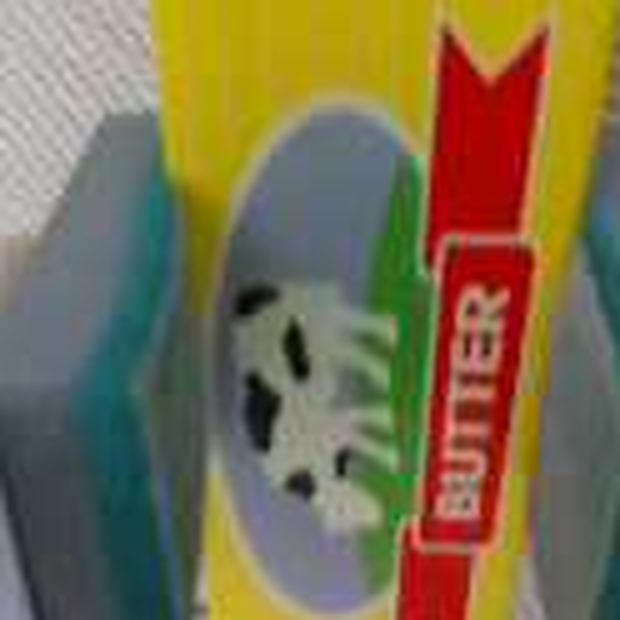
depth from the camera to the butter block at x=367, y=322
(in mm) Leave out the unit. 76
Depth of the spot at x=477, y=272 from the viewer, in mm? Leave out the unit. 73
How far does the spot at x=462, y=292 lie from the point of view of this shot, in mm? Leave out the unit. 74
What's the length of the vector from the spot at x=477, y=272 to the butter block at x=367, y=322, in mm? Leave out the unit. 14
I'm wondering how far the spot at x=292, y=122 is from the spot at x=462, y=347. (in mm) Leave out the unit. 30
